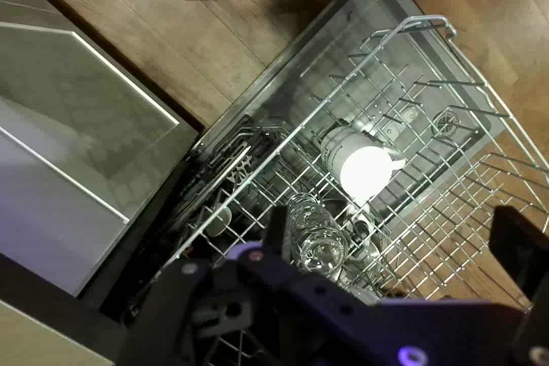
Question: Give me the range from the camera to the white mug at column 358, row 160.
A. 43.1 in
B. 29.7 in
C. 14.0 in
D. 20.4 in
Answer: D.

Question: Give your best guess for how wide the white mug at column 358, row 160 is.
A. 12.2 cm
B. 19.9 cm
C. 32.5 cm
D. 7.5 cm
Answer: D.

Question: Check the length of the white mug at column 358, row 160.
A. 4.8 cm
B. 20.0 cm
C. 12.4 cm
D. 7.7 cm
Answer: C.

